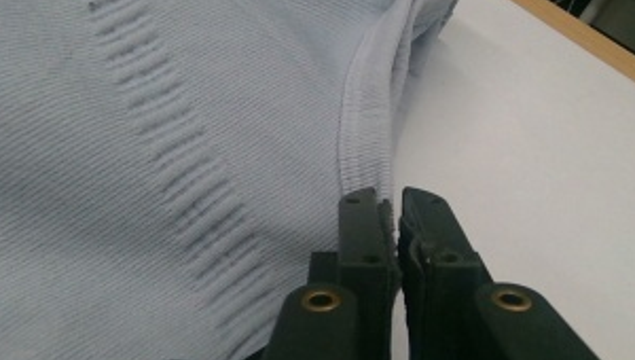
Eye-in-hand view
At what distance from the camera does the surface at 587,164 appear?
a) 3.9 in
b) 8.6 in
c) 1.8 in
d) 0.8 in
b
Where along the depth axis is the surface at 513,318, counting from the camera?
a) 7.6 in
b) 13.3 in
c) 2.5 in
d) 4.4 in
c
Could you estimate how far the surface at 81,176 is from the camera?
a) 4.0 in
b) 7.2 in
c) 1.2 in
d) 2.2 in
a
Give the depth of the surface at 111,284 relative to the camera.
a) 5.5 in
b) 3.9 in
c) 7.8 in
b
how far apart the surface at 81,176 and the surface at 267,151
a) 2.5 in
b) 0.7 in
c) 1.0 in
d) 1.6 in
d
